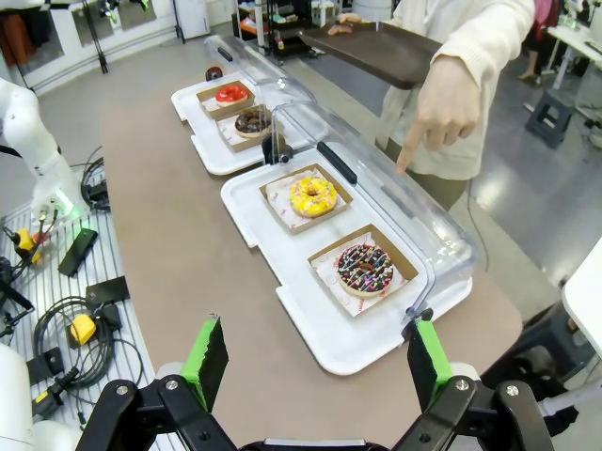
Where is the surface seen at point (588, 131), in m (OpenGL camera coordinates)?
(2.933, 1.057, -2.478)

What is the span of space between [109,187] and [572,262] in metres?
2.284

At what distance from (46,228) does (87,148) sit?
1.723 meters

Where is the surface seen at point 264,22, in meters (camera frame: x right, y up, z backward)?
(-0.376, 2.128, -2.948)

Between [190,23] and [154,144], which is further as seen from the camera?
[190,23]

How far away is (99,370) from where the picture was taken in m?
0.607

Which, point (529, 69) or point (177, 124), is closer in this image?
point (177, 124)

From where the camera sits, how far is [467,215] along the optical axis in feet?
5.873

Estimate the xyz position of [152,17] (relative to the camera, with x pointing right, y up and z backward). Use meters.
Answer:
(-1.700, 2.468, -3.057)

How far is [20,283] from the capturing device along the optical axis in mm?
743

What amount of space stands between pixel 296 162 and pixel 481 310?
1.590 ft

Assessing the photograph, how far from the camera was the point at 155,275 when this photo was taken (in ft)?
1.960

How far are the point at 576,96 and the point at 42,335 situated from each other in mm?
4604

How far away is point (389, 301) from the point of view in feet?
1.817

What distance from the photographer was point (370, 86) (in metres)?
2.673

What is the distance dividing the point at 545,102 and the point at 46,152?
10.347 ft

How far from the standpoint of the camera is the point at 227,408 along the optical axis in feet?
1.496

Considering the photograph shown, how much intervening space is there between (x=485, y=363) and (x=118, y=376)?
0.717m

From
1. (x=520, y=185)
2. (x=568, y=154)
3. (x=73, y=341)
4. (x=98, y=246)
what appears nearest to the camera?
(x=73, y=341)

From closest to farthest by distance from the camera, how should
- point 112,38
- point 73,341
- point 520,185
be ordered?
1. point 73,341
2. point 520,185
3. point 112,38

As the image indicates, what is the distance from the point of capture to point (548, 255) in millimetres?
1627

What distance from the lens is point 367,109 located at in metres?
2.452

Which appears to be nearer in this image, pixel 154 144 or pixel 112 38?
pixel 154 144
